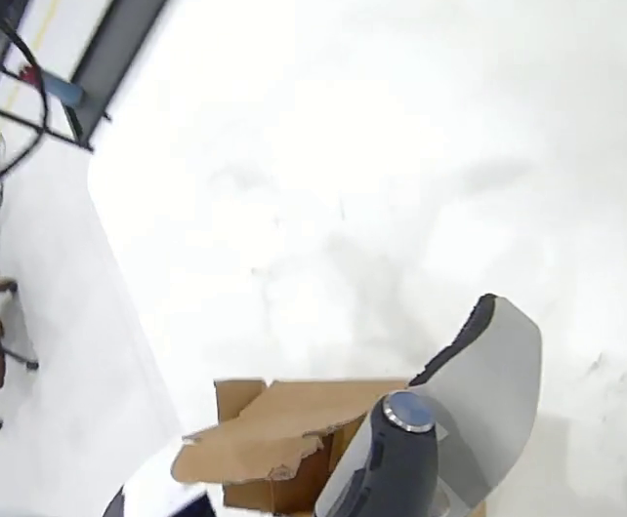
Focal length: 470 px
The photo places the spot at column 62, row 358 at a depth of 5.5 ft.
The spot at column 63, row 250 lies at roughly 6.1 ft from the camera.
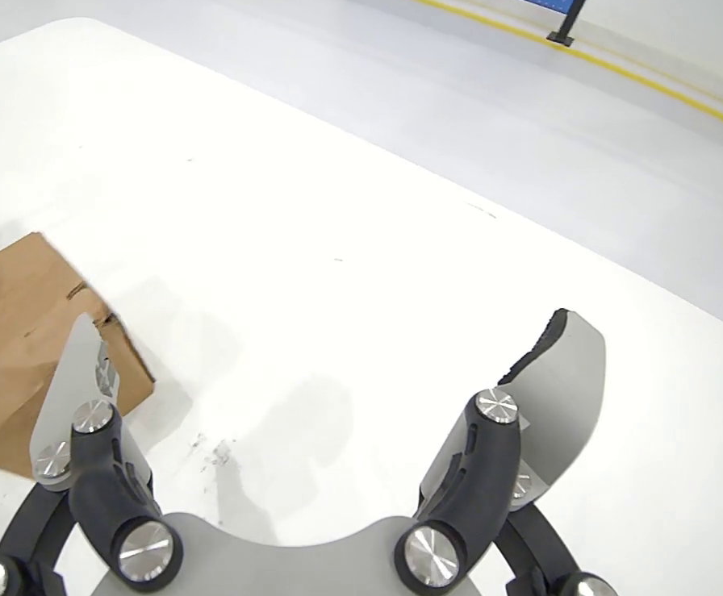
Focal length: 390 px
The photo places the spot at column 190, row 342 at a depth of 0.8 ft.
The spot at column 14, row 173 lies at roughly 1.0 ft from the camera.
